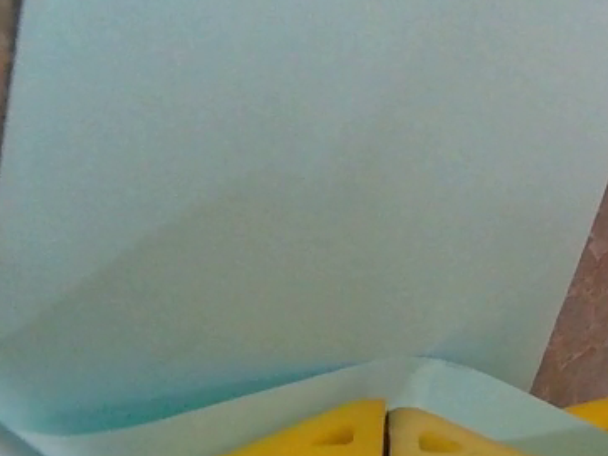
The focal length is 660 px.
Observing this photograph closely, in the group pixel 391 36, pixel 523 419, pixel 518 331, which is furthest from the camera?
pixel 518 331

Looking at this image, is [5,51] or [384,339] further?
[384,339]

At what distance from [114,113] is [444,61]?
43mm

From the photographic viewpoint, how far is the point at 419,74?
82 millimetres

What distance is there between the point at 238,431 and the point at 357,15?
0.165ft

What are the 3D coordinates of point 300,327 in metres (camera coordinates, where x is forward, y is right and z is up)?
(0.084, 0.000, -0.013)

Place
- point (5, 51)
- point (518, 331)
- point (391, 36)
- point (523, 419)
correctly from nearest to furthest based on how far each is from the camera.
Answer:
point (5, 51) < point (391, 36) < point (523, 419) < point (518, 331)

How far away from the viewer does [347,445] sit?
3.15 inches

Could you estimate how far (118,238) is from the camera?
0.216 feet

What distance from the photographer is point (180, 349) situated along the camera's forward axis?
2.93 inches

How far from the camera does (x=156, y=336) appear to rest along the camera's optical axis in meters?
0.072

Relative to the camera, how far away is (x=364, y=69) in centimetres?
7.6

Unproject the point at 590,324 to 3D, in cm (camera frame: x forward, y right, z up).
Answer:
(13.8, 6.2, -2.1)

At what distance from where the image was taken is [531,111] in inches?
3.91

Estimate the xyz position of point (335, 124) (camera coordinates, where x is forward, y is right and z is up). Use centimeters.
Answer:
(7.7, 0.4, 1.2)

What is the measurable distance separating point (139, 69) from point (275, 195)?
0.021 meters

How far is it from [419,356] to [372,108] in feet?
0.139

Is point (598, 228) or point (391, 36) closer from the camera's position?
point (391, 36)

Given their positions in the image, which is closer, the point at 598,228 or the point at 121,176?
the point at 121,176

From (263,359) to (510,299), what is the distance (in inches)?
2.02

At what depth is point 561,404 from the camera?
0.467ft

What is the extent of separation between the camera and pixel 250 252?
0.076 meters

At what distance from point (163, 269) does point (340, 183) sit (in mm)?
24
